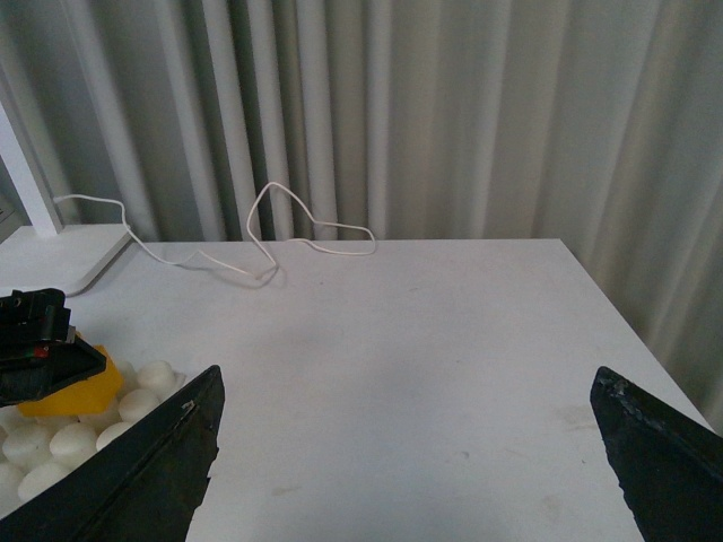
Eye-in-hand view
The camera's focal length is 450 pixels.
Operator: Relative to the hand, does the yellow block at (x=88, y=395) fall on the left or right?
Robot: left
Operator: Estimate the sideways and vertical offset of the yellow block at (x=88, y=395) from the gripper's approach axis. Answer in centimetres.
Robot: left 19.2 centimetres, then down 15.0 centimetres
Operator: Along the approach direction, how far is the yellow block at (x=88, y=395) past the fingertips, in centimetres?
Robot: 14.2 centimetres
